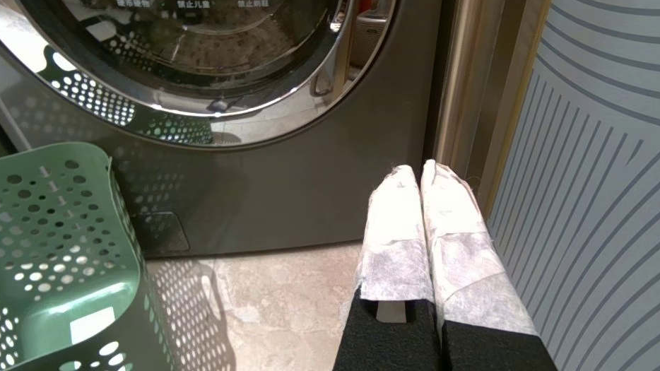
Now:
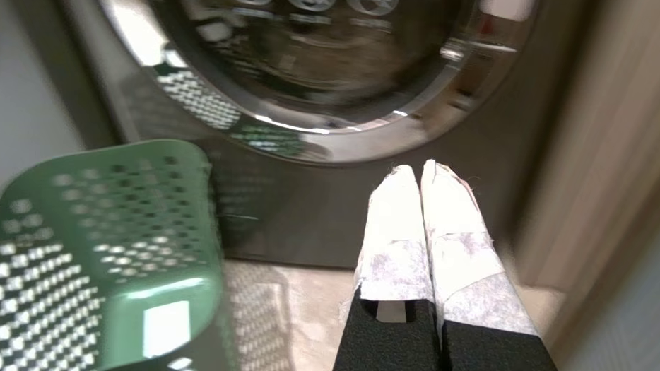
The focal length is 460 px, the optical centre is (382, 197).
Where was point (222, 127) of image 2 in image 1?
[123, 125]
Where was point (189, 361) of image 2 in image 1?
[117, 344]
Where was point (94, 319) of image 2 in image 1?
[8, 340]
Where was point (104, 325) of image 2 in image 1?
[22, 345]
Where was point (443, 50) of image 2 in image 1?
[331, 26]
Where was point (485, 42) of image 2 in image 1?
[370, 17]
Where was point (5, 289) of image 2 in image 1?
out of view
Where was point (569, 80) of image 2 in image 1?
[445, 45]
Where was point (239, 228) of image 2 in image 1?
[157, 227]
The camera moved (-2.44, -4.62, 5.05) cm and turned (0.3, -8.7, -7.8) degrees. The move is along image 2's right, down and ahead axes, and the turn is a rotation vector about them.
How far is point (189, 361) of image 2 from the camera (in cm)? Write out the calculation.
Same point in image 1: (117, 344)
Lens distortion: small
With the camera's turn undone = (117, 344) rotated by (-0.3, 8.7, 7.8) degrees = (187, 306)
Disparity in y = 306 - 361 = -55 px
Pixels from centre = 306 - 197 = 109 px
Depth = (focal length * move down - pixels from centre * move ahead) / disparity = (460 * (-4.62) - 109 * 5.05) / (-55) = (-2125.2 - 550.45) / (-55) = -2675.65 / (-55) = 48.6 cm
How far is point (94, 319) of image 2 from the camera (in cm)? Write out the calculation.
Same point in image 1: (8, 340)
Lens distortion: small
With the camera's turn undone = (8, 340) rotated by (-0.3, 8.7, 7.8) degrees = (98, 285)
Disparity in y = 285 - 319 = -34 px
Pixels from centre = 285 - 197 = 88 px
Depth = (focal length * move down - pixels from centre * move ahead) / disparity = (460 * (-4.62) - 88 * 5.05) / (-34) = (-2125.2 - 444.4) / (-34) = -2569.6 / (-34) = 75.6 cm
